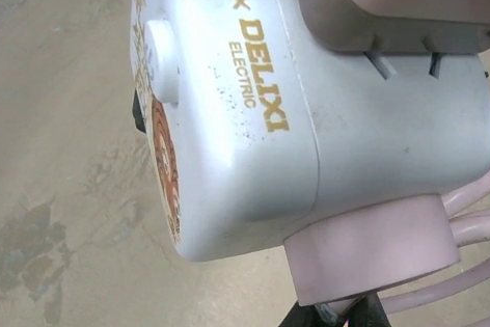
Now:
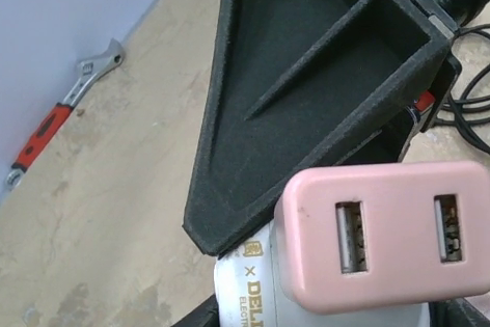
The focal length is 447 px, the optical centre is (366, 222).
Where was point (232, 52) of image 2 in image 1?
moved
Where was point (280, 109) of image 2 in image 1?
moved
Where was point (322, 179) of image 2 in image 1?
moved
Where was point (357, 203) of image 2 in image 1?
moved
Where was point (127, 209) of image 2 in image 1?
[16, 118]
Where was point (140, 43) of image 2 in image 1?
out of view
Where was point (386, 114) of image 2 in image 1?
moved
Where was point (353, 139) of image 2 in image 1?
moved
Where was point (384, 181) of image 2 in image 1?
moved
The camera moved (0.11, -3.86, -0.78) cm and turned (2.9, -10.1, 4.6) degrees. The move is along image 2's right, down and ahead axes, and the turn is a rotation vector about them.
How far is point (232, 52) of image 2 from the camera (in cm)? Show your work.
In image 1: it moved, so can't triangulate
Depth ≈ 12.0 cm
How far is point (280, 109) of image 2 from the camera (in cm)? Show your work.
In image 1: it moved, so can't triangulate
Depth ≈ 11.8 cm
